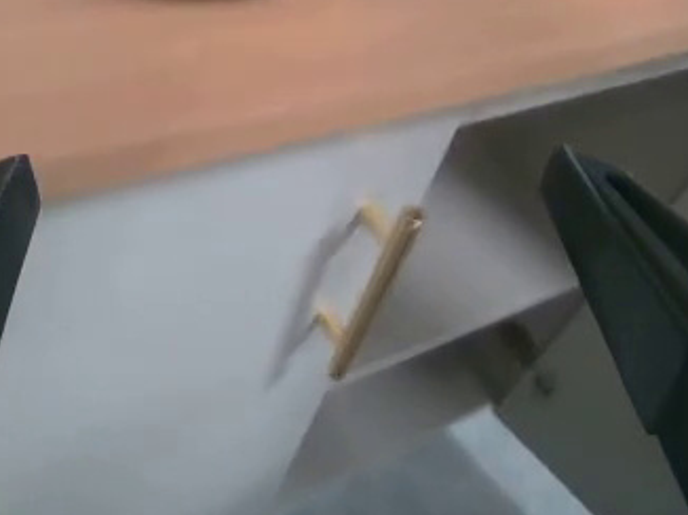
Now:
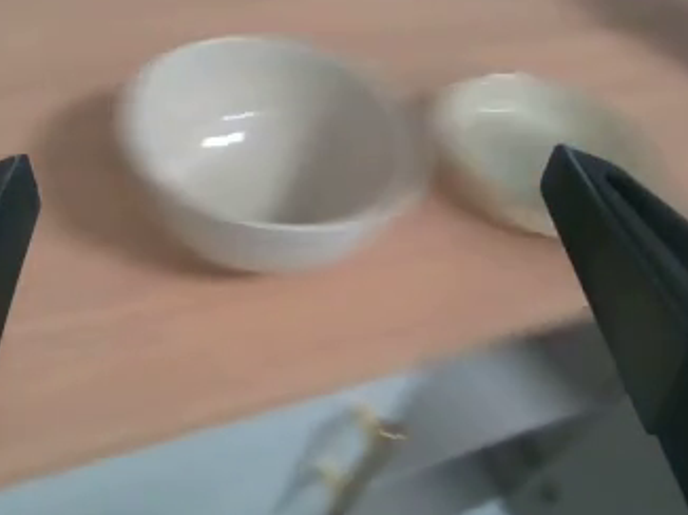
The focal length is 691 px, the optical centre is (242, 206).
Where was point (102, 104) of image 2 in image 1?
out of view
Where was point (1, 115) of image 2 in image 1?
out of view
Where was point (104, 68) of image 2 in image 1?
out of view
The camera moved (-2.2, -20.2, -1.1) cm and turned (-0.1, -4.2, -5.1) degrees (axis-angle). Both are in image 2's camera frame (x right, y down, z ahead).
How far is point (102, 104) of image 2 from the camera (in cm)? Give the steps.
Same point in image 1: out of view, so can't triangulate
Depth ≈ 39.0 cm
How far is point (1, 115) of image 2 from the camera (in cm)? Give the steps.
Same point in image 1: out of view, so can't triangulate
Depth ≈ 36.7 cm
